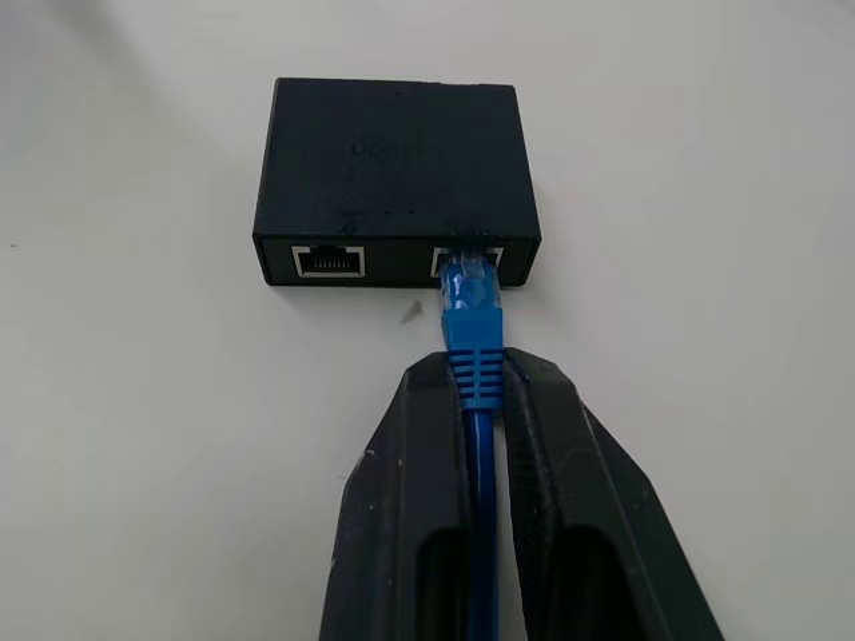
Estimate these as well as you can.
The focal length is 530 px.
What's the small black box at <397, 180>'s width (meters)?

The small black box at <397, 180>: about 0.05 m.

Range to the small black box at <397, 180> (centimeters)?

Estimated at 10 cm.

